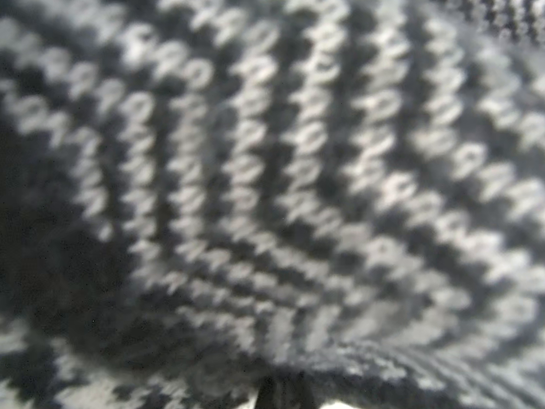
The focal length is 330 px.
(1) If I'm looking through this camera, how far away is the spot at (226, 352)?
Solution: Roughly 3.6 inches.
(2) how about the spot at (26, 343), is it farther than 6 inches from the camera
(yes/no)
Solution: no
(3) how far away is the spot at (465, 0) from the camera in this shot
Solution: I'd estimate 3.2 inches.
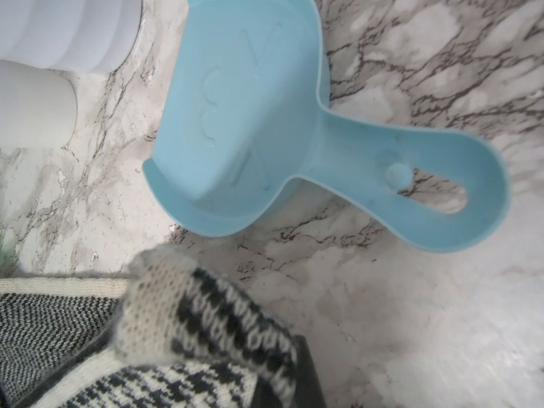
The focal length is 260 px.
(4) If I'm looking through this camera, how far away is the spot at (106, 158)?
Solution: Roughly 9.4 inches.
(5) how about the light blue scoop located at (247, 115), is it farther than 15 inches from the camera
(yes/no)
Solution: no
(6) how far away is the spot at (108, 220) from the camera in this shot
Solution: I'd estimate 9.4 inches.
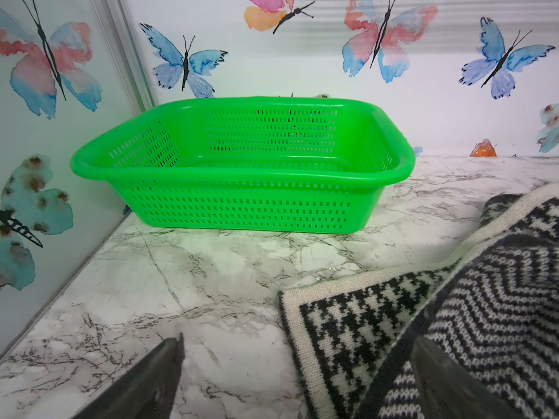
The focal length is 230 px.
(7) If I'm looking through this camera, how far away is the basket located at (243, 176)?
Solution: Roughly 8.7 inches.
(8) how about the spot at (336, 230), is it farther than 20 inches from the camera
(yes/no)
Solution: no
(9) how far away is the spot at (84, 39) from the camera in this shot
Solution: I'd estimate 13.8 inches.
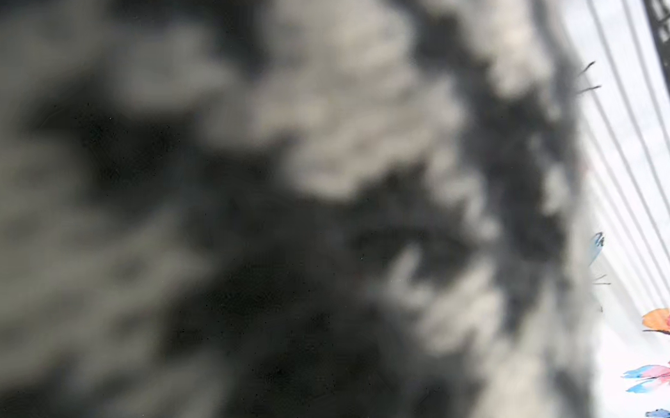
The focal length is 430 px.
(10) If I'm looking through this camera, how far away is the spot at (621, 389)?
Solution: Roughly 23.4 inches.
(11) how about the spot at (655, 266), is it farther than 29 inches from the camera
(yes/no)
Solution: no
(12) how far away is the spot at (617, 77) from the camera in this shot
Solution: I'd estimate 8.8 inches.
